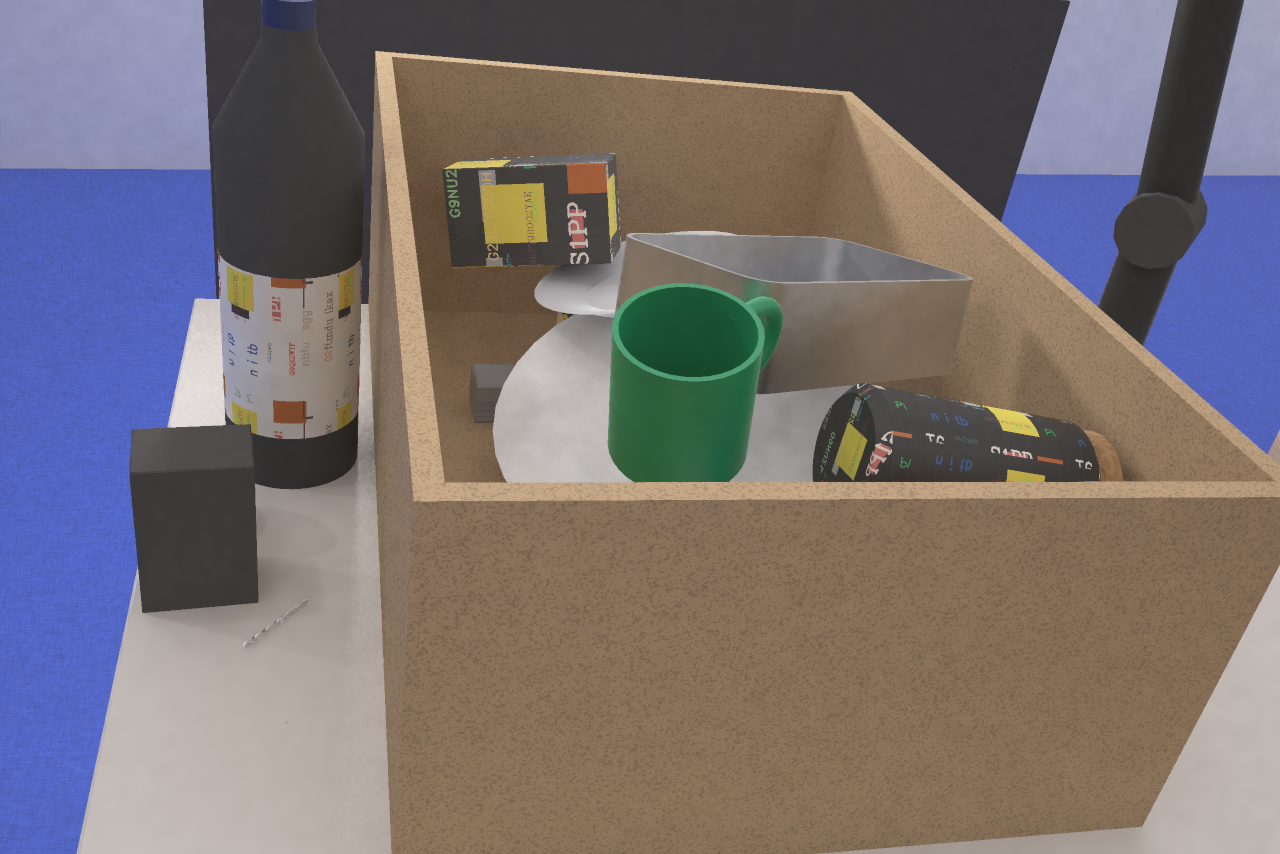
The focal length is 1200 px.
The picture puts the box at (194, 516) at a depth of 66.1 cm.
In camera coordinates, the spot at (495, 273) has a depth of 104.3 cm.
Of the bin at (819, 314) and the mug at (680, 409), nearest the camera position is the mug.
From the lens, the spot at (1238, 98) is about 478.8 cm away.
